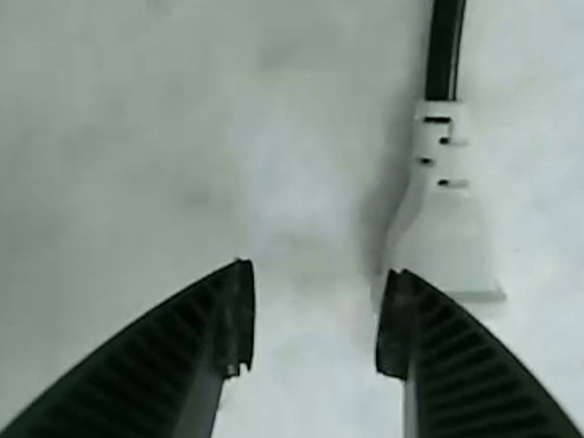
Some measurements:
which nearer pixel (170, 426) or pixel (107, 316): pixel (170, 426)
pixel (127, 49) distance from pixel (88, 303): 0.050m
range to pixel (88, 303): 0.142m
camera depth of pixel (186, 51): 0.127m
